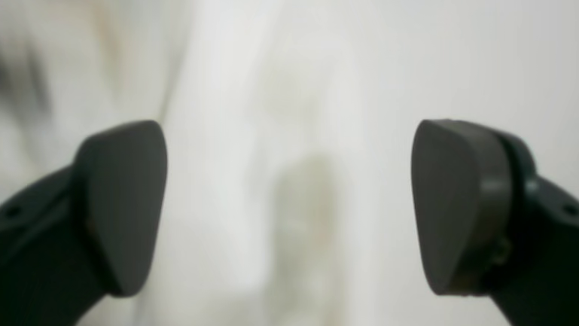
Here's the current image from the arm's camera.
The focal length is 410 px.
true distance the spot at <375, 206> to the spot at <217, 72>	0.100 m
the spot at <217, 72> camera depth	0.202 m
farther object (the spot at <183, 273> | the spot at <457, 68>)	the spot at <183, 273>
the spot at <12, 310> camera range	0.064 m
estimated depth of the spot at <375, 206>	0.173 m
